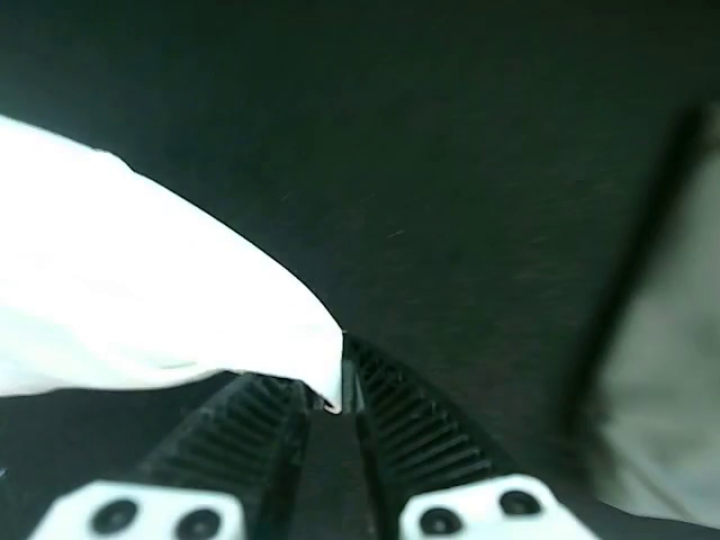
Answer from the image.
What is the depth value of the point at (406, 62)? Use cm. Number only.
19.2
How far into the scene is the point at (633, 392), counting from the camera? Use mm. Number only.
220
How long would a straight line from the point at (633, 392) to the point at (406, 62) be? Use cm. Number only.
16.7
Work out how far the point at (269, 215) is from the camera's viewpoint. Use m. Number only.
0.201
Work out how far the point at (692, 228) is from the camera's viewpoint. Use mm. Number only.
210
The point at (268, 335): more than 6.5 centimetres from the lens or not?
yes
